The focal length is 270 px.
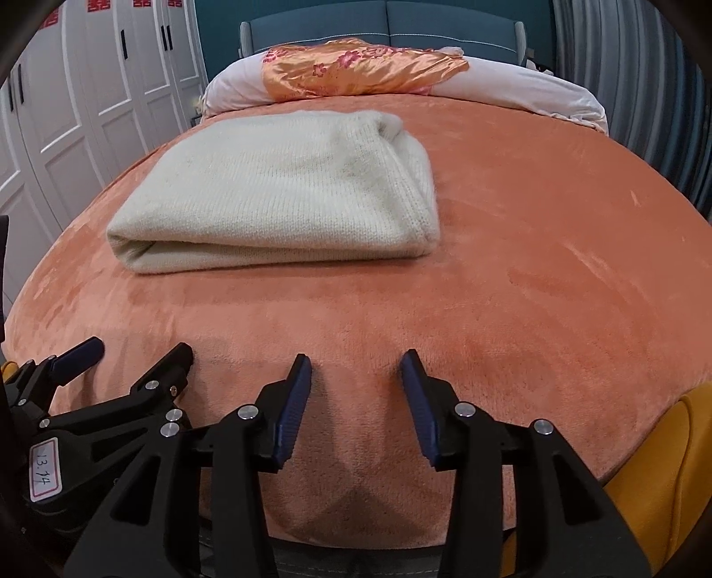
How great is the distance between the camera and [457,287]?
0.15 m

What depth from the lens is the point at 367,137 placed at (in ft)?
0.55

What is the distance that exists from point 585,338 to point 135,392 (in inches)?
9.01

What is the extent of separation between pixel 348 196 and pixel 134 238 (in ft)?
0.54

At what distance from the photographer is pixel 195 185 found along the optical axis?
165 mm

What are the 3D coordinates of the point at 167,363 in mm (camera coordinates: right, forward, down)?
(-94, 110, 37)

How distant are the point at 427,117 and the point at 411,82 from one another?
0.43 m

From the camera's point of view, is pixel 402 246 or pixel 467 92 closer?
pixel 402 246

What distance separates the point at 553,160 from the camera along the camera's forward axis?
0.30 m

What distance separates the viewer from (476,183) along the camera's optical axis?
0.24 meters

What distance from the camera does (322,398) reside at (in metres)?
0.12

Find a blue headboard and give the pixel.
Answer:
[382,23]

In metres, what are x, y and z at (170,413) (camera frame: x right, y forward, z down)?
(-0.064, 0.072, 0.043)

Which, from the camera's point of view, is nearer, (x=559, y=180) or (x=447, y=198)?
(x=447, y=198)

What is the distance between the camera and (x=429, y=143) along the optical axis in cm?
32.6

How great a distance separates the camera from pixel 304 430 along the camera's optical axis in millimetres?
107

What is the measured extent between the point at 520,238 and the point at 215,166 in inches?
9.44

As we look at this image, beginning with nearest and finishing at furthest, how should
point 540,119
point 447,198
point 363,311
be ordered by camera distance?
1. point 363,311
2. point 447,198
3. point 540,119
